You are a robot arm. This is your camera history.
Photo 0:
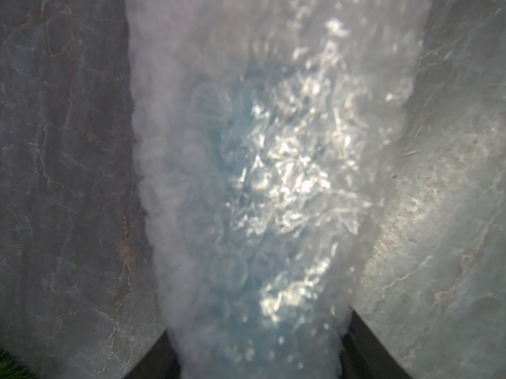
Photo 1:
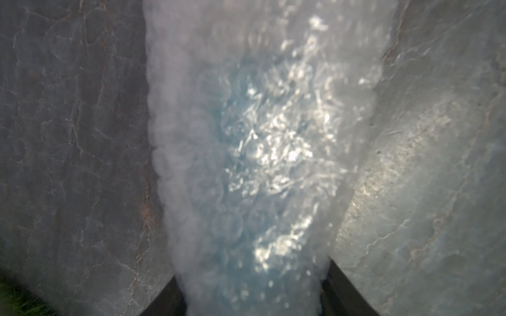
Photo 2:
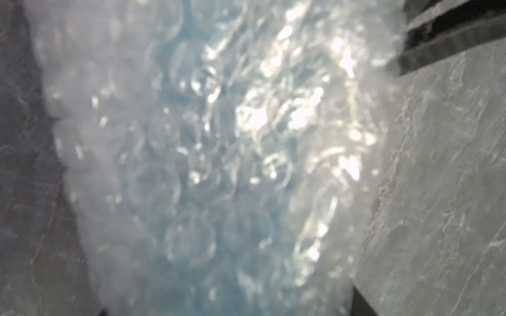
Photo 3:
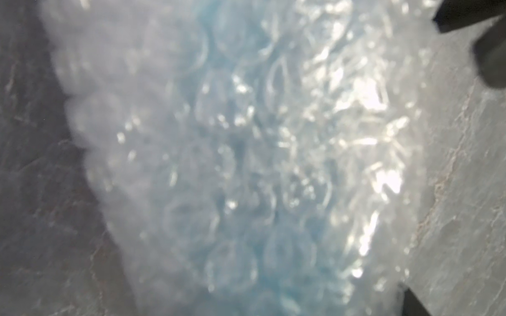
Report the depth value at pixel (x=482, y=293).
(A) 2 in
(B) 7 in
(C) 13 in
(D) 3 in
(B)
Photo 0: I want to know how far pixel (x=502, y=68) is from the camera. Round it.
3 in.
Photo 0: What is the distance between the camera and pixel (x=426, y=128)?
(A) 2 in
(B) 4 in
(B)
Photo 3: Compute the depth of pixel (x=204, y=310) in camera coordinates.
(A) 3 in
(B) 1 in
(A)
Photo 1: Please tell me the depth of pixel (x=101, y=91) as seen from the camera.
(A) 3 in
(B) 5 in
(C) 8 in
(B)
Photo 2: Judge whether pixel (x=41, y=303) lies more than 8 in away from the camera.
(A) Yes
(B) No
(B)
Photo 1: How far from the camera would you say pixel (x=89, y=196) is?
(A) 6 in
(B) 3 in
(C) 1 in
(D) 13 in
(A)
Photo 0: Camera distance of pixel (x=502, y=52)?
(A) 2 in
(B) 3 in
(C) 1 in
(B)
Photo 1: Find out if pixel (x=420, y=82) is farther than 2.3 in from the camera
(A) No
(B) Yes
(B)
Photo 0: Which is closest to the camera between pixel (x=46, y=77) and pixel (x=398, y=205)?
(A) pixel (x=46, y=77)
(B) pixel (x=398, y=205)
(B)
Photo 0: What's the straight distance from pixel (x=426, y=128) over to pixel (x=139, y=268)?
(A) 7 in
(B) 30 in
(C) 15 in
(A)
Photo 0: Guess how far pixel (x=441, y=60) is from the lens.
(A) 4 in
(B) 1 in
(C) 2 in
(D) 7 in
(A)
